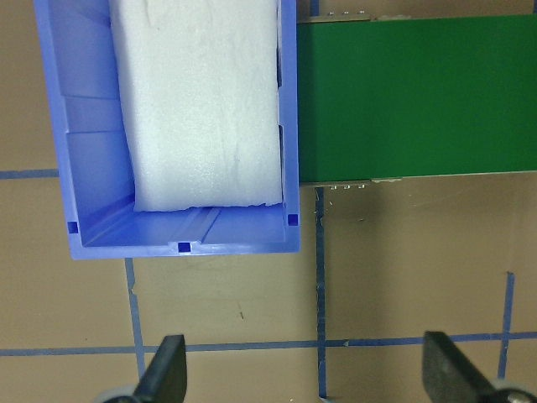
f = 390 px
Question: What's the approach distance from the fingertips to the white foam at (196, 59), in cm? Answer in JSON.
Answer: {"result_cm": 26.5}

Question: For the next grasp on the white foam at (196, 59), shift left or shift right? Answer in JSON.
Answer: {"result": "left"}

